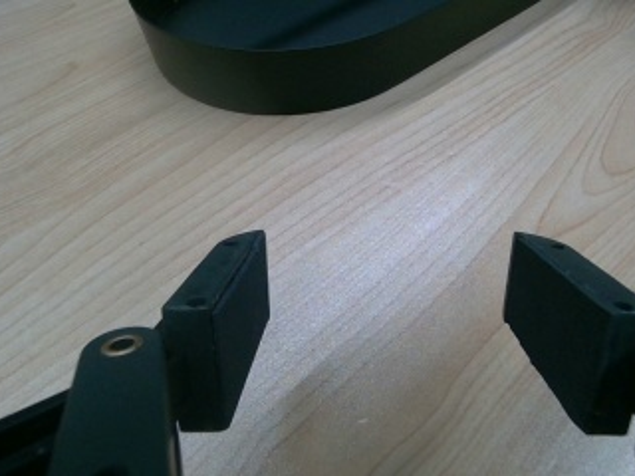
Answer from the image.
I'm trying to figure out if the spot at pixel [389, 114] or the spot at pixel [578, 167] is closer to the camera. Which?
the spot at pixel [578, 167]
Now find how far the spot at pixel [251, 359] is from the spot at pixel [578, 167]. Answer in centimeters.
14.4 cm
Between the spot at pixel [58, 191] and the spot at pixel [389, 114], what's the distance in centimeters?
13.8 cm
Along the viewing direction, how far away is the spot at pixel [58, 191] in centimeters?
17.5 cm
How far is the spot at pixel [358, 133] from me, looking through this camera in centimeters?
18.0 cm
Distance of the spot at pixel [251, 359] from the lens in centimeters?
8.9 cm
